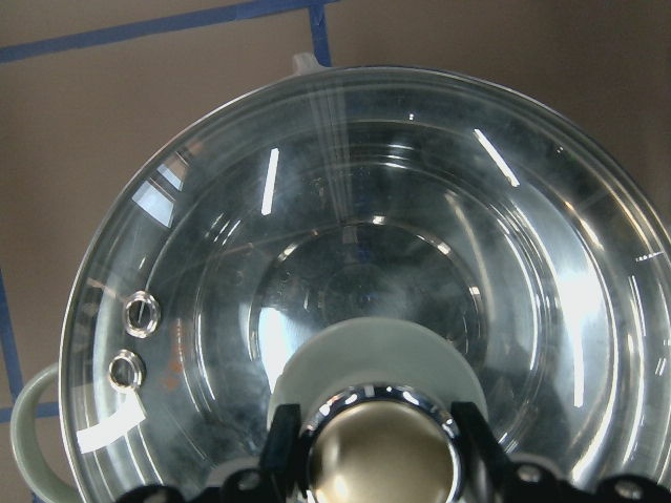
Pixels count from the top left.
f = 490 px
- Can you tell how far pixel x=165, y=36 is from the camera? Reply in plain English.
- The distance from the camera to pixel x=165, y=36 comes out to 31 centimeters.
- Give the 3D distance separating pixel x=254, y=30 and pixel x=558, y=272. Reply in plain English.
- From pixel x=254, y=30 to pixel x=558, y=272 it is 23 centimeters.
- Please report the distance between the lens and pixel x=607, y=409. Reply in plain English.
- The distance between the lens and pixel x=607, y=409 is 20 centimeters.
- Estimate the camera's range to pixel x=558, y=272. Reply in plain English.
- Looking through the camera, pixel x=558, y=272 is about 21 centimeters away.
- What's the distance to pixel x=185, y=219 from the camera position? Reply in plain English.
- Pixel x=185, y=219 appears at a camera distance of 21 centimeters.
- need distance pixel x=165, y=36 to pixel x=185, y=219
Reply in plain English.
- The distance from pixel x=165, y=36 to pixel x=185, y=219 is 17 centimeters.
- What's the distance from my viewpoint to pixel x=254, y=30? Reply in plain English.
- Pixel x=254, y=30 has a depth from the camera of 31 centimeters.
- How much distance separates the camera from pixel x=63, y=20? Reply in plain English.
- The estimated depth of pixel x=63, y=20 from the camera is 31 centimeters.
